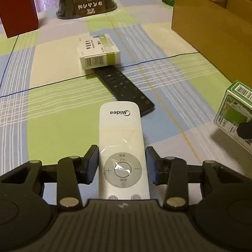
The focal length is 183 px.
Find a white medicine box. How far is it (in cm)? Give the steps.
Pixel: (99, 50)
Opposite edges: (80, 54), (117, 47)
Span in pixels = sqrt((117 - 80)^2 + (54 - 47)^2) = 38 px
Actual span ≈ 6.9 cm
Depth = focal length * actual span / span in pixels = 183 * 6.9 / 38 = 33.2 cm
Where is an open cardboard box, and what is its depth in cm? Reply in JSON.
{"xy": [232, 44], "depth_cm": 28.2}
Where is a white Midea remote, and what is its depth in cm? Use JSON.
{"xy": [121, 143], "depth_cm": 15.6}
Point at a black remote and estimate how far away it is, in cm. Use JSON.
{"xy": [124, 87], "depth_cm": 29.2}
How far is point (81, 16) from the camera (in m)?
0.523
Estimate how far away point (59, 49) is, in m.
0.398
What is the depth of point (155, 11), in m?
0.560
